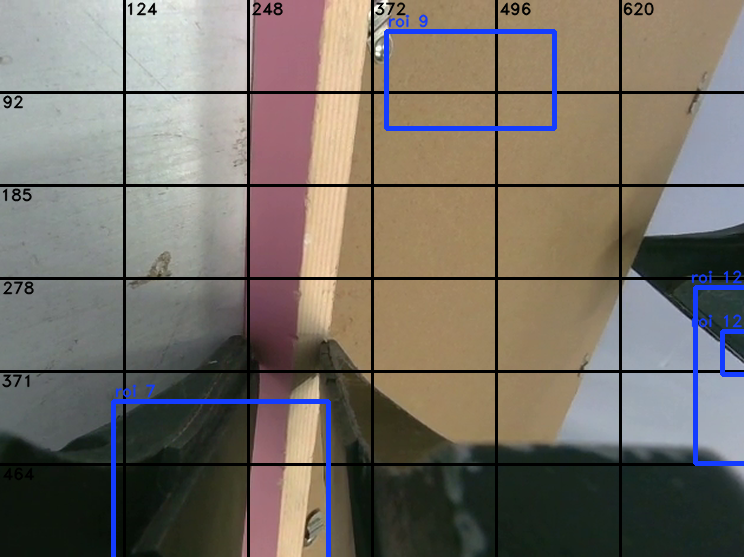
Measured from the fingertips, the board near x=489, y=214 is 11.1 cm away.
